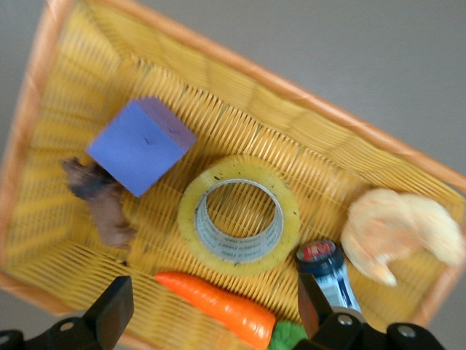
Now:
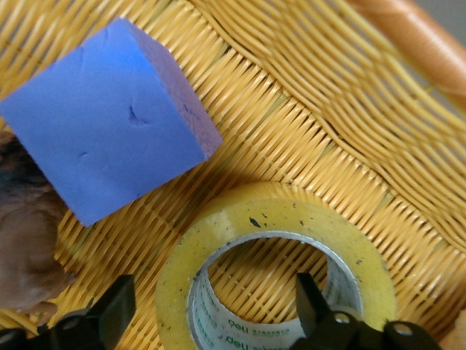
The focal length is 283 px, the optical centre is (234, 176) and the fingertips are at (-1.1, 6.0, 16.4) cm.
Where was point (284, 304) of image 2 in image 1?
[256, 224]
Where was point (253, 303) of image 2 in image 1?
[238, 227]
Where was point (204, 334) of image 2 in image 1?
[209, 242]
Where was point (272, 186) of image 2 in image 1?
[232, 157]
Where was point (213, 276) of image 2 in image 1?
[212, 216]
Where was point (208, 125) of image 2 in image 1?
[185, 133]
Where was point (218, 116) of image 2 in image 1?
[192, 124]
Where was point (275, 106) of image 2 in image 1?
[222, 110]
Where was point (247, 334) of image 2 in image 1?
[236, 243]
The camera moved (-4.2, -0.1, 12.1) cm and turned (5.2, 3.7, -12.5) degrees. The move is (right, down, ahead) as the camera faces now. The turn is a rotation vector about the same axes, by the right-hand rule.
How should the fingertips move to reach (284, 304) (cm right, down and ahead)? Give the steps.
In image 1: (256, 224)
Lens distortion: small
Corrected for the turn = (256, 224) rotated by (-5.2, -3.7, 12.5) degrees = (224, 252)
Disparity in x = 224 - 284 = -60 px
Pixels from centre = 224 - 234 = -10 px
Depth = (focal length * move right - pixels from centre * move ahead) / disparity = (283 * (-4.2) - (-10) * 12.1) / (-60) = (-1188.6 - (-121)) / (-60) = -1067.6 / (-60) = 17.8 cm
Right of the camera = (x - centre x) * depth / focal length = (284 - 234) * 17.8 / 283 = 3.1 cm
Down from the camera = (y - centre y) * depth / focal length = (304 - 176) * 17.8 / 283 = 8.1 cm
Offset = (right, down, depth) - fingertips = (3.1, 8.1, 17.8) - (-1.1, 6.0, 16.4) = (4.2, 2.1, 1.4) cm
Between the fingers? no
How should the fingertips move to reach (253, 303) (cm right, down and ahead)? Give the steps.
In image 1: (238, 227)
Lens distortion: small
Corrected for the turn = (238, 227) rotated by (-5.2, -3.7, 12.5) degrees = (205, 252)
Disparity in y = 252 - 303 = -51 px
Pixels from centre = 252 - 176 = 76 px
Depth = (focal length * move down - pixels from centre * move ahead) / disparity = (283 * (-0.1) - 76 * 12.1) / (-51) = (-28.3 - 919.6) / (-51) = -947.9 / (-51) = 18.6 cm
Right of the camera = (x - centre x) * depth / focal length = (253 - 234) * 18.6 / 283 = 1.2 cm
Down from the camera = (y - centre y) * depth / focal length = (303 - 176) * 18.6 / 283 = 8.3 cm
Offset = (right, down, depth) - fingertips = (1.2, 8.3, 18.6) - (-1.1, 6.0, 16.4) = (2.3, 2.3, 2.2) cm
Between the fingers? no
